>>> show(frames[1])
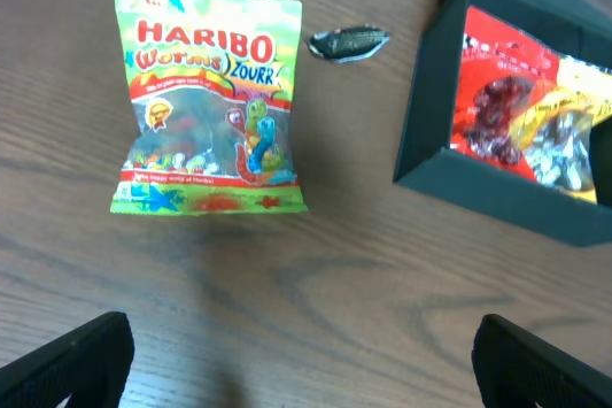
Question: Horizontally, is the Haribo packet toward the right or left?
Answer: Left

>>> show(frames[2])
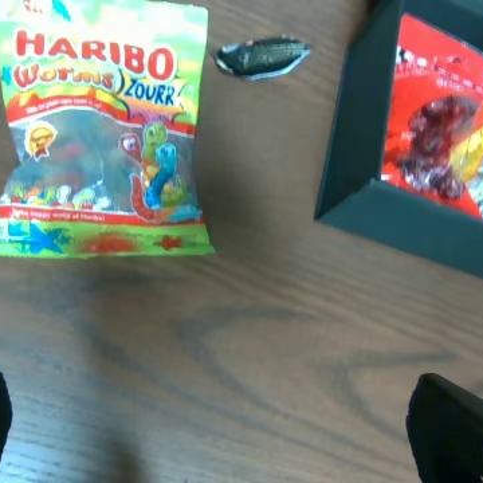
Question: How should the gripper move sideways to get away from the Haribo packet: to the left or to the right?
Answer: Right

